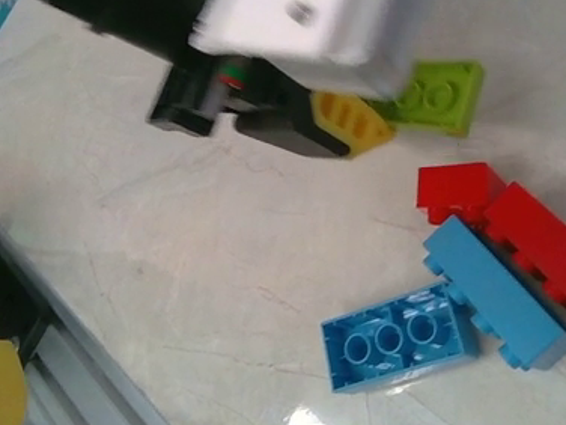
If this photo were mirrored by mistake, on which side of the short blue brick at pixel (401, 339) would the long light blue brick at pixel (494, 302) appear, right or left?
left

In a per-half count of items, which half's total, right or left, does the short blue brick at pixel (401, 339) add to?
right

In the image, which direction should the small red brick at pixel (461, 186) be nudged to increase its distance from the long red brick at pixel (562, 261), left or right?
left

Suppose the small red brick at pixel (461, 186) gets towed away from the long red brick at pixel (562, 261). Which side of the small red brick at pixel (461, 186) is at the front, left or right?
left

